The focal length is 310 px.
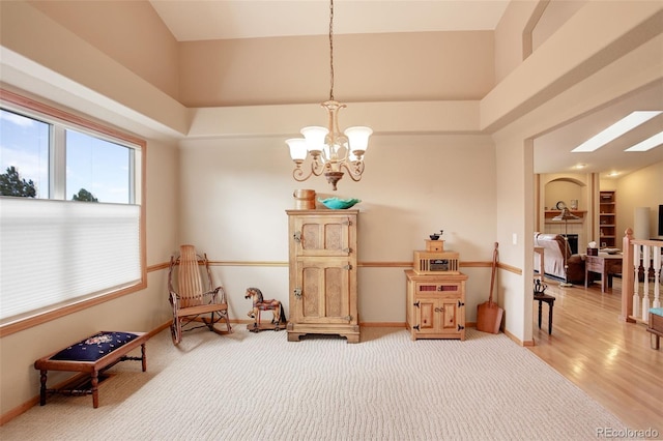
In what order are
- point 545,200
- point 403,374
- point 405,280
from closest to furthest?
point 403,374
point 405,280
point 545,200

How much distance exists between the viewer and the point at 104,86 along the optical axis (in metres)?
2.65

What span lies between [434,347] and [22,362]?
12.1 ft

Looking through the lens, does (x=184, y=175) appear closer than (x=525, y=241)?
No

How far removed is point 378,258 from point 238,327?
2077 millimetres

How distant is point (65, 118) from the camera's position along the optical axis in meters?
2.76

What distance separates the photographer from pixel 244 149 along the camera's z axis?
420cm

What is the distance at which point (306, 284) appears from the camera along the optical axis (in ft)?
12.0

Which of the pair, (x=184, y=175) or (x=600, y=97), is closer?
(x=600, y=97)

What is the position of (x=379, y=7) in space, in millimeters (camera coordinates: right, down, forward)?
(565, -2495, 3611)

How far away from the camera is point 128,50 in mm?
3223

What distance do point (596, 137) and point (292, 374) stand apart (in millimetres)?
6998

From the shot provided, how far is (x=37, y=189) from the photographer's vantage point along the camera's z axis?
2574 millimetres

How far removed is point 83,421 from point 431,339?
10.8 ft

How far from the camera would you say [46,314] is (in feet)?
8.32

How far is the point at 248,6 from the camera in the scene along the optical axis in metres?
3.64

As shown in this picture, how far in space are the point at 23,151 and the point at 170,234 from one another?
1.86 metres

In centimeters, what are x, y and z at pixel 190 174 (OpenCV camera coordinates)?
(-196, -64, 428)

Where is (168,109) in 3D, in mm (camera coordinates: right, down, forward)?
(-1876, -1281, 3543)

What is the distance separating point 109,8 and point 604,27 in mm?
4044

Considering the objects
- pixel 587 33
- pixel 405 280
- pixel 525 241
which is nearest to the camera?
pixel 587 33

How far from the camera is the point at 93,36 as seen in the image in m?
2.79

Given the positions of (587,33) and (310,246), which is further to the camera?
(310,246)
